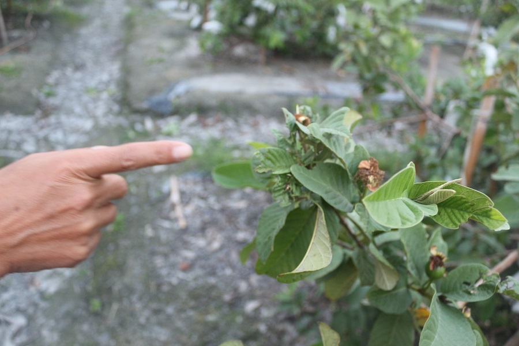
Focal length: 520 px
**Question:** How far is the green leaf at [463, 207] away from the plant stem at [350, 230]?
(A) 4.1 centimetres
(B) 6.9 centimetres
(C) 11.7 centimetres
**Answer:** C

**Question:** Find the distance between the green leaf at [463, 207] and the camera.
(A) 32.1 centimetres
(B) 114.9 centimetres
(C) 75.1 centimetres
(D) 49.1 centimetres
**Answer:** A

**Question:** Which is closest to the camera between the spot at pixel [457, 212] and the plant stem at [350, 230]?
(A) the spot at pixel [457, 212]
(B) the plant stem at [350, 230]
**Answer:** A

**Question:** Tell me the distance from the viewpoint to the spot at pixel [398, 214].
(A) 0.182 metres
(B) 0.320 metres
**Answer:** B

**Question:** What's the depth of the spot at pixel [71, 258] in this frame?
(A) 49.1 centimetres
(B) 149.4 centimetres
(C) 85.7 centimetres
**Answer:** A

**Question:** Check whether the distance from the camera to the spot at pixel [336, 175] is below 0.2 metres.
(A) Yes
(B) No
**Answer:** B

